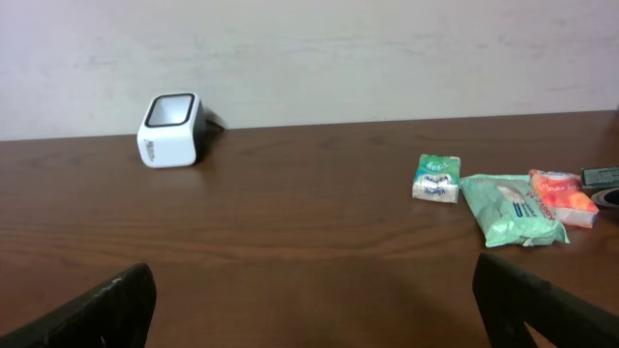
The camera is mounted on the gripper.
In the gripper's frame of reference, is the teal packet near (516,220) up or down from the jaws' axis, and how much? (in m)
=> Down 0.099 m
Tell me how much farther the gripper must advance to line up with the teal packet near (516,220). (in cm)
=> Approx. 18.9 cm
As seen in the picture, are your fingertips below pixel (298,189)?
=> Yes
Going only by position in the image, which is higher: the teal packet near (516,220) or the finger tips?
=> The teal packet near (516,220)
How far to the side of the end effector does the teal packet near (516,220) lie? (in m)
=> Right 0.206 m
